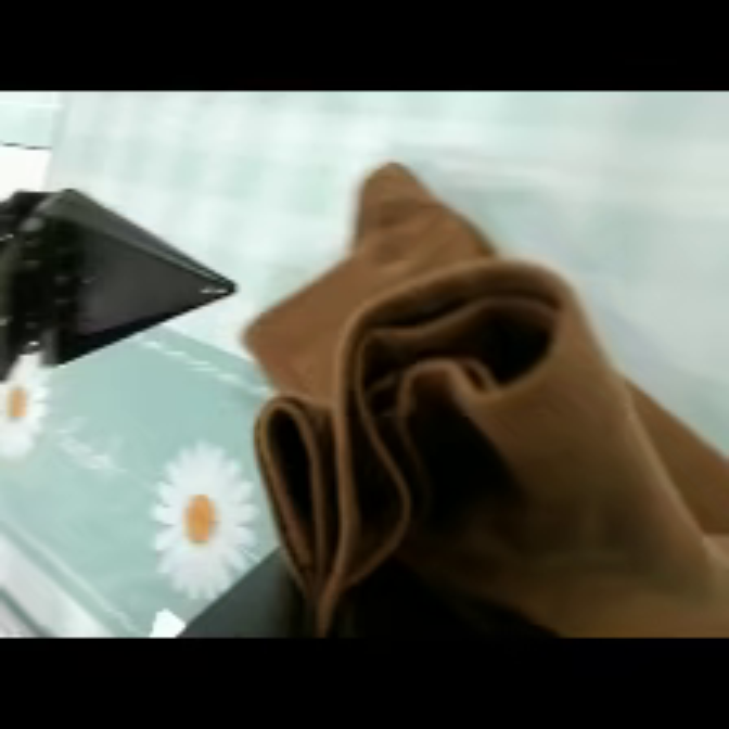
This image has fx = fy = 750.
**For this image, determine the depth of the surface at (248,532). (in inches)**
22.1 inches.

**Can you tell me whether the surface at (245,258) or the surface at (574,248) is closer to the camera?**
The surface at (574,248).

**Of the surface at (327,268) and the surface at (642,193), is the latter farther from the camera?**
No.

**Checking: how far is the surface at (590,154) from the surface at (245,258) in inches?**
10.8 inches.

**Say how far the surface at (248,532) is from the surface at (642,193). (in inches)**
13.6 inches.

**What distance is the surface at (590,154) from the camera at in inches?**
16.7 inches.

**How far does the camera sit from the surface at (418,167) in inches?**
19.7 inches.

